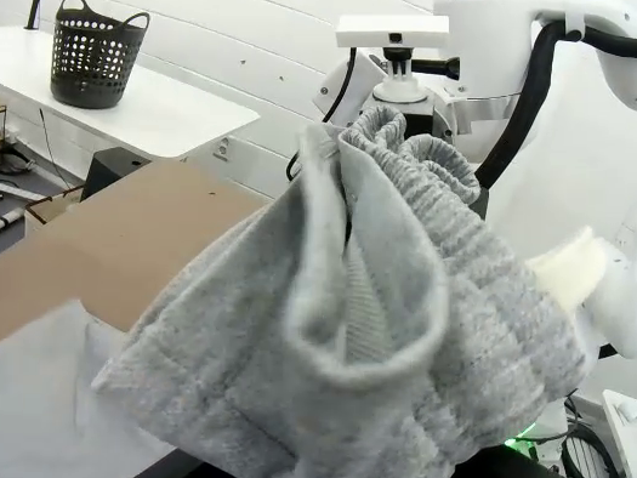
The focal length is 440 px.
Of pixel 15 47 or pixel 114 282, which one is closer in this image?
pixel 114 282

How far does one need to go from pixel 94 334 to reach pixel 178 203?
1.068 feet

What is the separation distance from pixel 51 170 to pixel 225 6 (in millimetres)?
1163

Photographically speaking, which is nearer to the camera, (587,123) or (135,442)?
(135,442)

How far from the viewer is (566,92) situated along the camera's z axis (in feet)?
4.845

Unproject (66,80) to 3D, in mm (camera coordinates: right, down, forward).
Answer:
(-560, -353, 819)

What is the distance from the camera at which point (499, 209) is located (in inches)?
68.03

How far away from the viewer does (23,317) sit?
0.380m

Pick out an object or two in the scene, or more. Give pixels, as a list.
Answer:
- training pants (380, 331)

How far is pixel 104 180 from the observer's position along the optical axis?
1220 millimetres

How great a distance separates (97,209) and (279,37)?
1240mm

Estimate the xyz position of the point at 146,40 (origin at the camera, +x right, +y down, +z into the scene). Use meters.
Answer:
(-0.714, -0.831, 1.606)

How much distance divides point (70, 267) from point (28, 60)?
3.065ft

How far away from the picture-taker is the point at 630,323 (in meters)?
0.544

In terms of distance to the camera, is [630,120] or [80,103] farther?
[630,120]

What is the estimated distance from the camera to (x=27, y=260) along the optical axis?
1.461 feet

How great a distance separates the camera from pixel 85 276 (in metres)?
0.471

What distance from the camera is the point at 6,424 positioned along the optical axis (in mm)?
283
